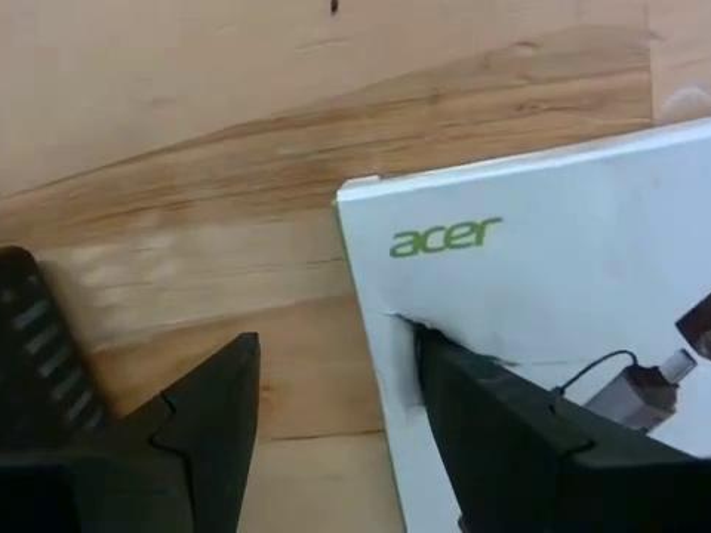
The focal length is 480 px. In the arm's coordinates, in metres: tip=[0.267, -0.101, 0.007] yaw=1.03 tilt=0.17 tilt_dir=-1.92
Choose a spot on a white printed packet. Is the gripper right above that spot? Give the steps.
White printed packet: pixel (562, 310)
Spot straight below the gripper: (350, 310)
Offset right in the image ≈ 0.047 m
Offset up in the image ≈ 0.012 m
Image right, in the arm's axes = (cos(yaw), sin(yaw)) = (cos(1.03), sin(1.03)) = (0.515, 0.857)
Image up, in the arm's axes = (-sin(yaw), cos(yaw)) = (-0.857, 0.515)
Move = offset right × image right + offset up × image up = 0.047 × (0.515, 0.857) + 0.012 × (-0.857, 0.515) = (0.014, 0.046) m
Target = tip + move = (0.267, -0.101) + (0.014, 0.046) = (0.281, -0.055) m
Length of the move = √(0.014² + 0.046²) = 0.048 m
Lined up (within 0.02 m)? 0.048 ≥ 0.02, so no
